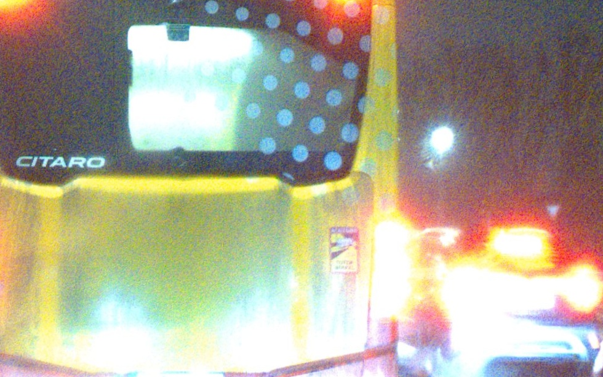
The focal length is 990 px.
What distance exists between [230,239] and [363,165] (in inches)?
32.5

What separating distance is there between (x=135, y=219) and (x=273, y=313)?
0.89 metres

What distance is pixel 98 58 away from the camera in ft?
17.3

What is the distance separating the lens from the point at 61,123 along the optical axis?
5282 millimetres

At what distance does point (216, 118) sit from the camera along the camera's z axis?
5.38 metres

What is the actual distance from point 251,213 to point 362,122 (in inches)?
30.1

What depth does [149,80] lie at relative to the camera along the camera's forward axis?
17.4ft

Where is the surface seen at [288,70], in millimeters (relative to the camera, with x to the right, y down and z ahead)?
(-75, -607, 5413)

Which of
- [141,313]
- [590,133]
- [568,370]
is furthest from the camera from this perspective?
[590,133]

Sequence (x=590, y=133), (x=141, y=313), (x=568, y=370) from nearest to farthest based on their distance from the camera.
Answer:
(x=141, y=313) < (x=568, y=370) < (x=590, y=133)

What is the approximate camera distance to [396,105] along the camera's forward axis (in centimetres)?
553

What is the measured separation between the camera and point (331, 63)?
5492mm

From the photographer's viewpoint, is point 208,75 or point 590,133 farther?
point 590,133

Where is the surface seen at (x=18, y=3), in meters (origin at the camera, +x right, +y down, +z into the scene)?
(-1.53, -0.96, 5.31)

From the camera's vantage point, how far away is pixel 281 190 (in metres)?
5.38

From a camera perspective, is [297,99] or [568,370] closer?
[297,99]

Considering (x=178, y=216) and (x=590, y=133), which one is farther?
(x=590, y=133)

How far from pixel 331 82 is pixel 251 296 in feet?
3.92

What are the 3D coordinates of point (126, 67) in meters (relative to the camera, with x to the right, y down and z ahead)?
(-0.94, -0.62, 5.29)

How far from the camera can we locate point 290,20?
5.49m

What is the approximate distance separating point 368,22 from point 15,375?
2640mm

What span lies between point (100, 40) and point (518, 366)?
643cm

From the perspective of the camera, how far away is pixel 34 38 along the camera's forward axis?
529 centimetres
